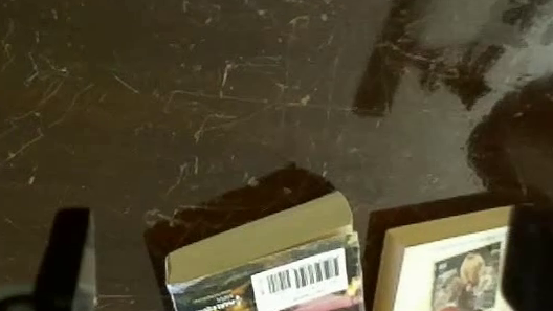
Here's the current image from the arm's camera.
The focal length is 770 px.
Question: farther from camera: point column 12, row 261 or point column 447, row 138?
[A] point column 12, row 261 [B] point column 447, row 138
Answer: B

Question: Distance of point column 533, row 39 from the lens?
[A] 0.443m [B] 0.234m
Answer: A

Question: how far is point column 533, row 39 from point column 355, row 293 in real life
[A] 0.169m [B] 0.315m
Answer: A

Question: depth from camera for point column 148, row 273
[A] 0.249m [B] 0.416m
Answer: B

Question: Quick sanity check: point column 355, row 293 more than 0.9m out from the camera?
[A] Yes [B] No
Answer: B

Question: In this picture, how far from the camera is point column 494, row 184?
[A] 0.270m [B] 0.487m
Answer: B

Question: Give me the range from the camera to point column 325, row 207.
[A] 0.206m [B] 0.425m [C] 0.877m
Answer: B

